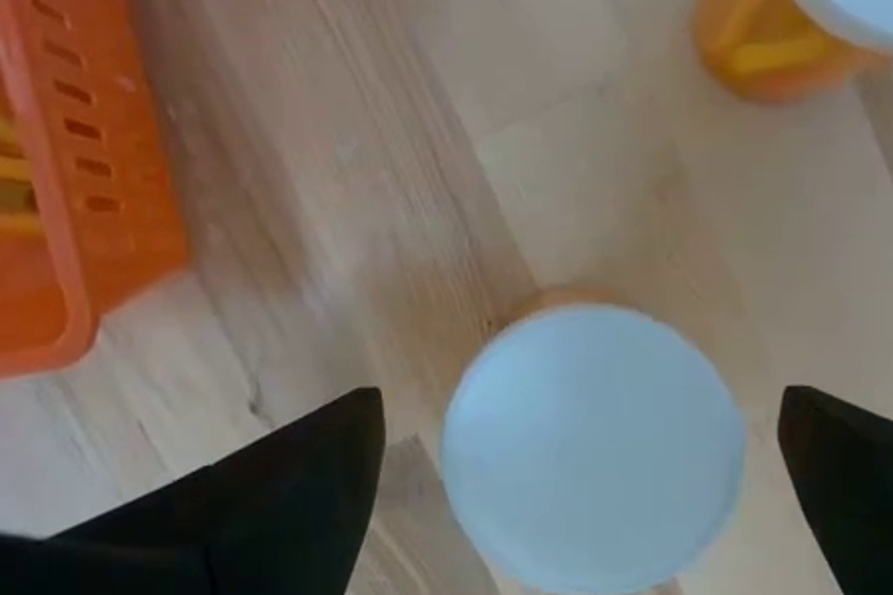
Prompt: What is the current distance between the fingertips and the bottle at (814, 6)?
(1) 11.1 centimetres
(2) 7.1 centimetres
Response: 2

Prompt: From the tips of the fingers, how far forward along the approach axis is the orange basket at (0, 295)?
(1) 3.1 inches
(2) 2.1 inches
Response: 2

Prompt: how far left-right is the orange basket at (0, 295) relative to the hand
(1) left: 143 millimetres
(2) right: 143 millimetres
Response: 1

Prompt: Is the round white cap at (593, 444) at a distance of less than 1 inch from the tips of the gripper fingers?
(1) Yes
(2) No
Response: 1

